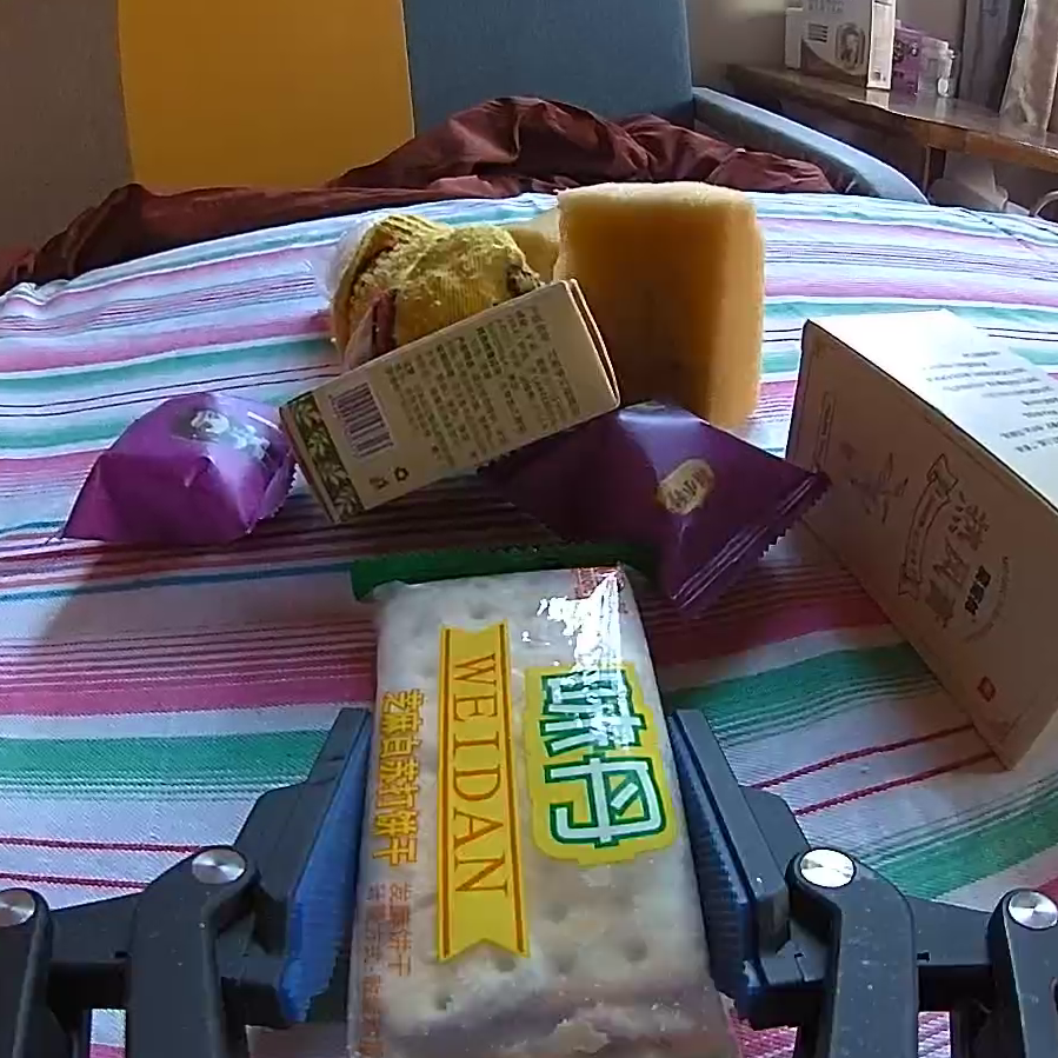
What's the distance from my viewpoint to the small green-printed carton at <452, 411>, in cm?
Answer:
15.2
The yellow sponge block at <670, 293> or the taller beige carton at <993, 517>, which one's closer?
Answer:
taller beige carton
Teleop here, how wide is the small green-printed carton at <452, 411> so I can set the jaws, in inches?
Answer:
1.2
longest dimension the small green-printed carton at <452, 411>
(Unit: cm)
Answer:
7.1
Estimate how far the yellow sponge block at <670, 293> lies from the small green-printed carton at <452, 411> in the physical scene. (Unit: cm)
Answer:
6.9
